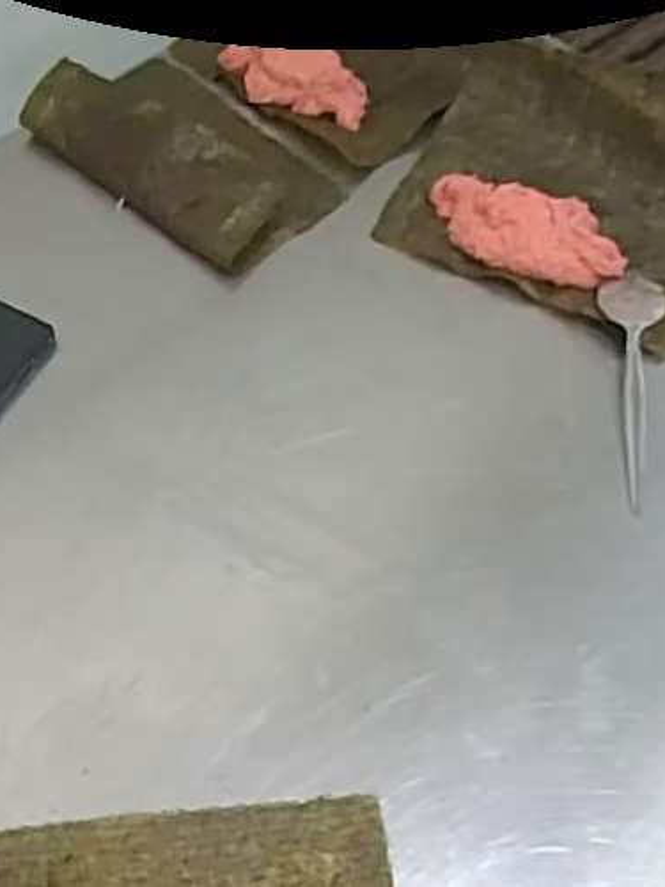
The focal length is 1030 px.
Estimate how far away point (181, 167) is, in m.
0.665
